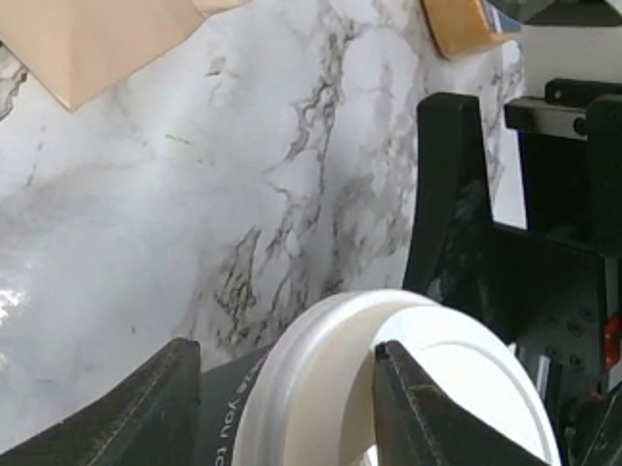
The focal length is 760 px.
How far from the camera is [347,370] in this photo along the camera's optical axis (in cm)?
14.9

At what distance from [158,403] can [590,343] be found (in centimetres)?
18.4

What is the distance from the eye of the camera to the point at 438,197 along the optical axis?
253mm

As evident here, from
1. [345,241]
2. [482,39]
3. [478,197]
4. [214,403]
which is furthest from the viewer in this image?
[482,39]

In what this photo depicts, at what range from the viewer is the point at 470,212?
25.2 centimetres

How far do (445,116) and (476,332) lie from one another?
9.4 cm

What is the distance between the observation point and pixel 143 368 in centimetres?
12.5

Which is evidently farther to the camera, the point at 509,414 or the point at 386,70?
the point at 386,70

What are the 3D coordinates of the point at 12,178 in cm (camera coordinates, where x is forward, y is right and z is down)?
(23.0, -9.1, -1.7)

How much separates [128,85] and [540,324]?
0.170m

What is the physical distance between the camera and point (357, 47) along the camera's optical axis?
0.390m

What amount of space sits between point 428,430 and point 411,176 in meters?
0.316

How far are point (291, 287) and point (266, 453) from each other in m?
0.177

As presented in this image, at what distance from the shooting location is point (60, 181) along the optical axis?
0.243 m

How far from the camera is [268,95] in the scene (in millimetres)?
330

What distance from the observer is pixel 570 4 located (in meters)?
0.213

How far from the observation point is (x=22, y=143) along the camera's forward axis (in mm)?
235

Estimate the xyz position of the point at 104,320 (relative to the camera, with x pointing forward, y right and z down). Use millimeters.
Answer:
(244, -67, 29)

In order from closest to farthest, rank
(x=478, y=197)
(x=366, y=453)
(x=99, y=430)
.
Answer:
(x=99, y=430)
(x=366, y=453)
(x=478, y=197)

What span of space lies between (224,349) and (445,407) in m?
0.184

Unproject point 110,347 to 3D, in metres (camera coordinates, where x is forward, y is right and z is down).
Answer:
(0.244, -0.065, 0.037)

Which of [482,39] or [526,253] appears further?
[482,39]

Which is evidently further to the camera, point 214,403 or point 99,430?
point 214,403
